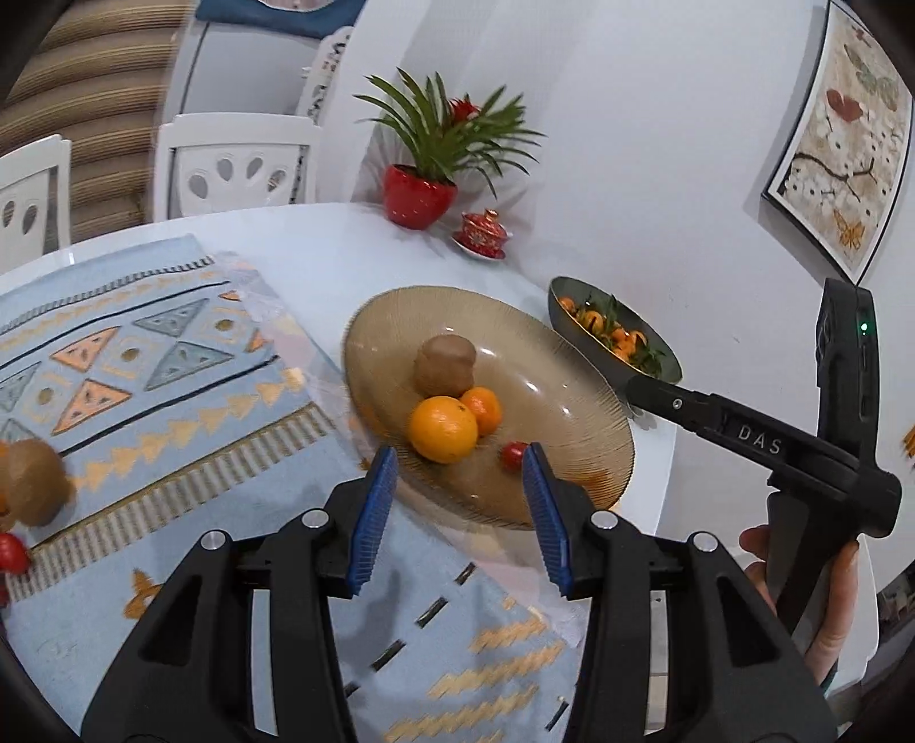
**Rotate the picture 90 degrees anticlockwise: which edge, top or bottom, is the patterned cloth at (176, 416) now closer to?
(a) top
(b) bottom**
b

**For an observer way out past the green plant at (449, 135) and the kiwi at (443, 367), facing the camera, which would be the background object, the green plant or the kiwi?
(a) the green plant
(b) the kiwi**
b

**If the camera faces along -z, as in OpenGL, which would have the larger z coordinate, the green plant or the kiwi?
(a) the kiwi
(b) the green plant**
a

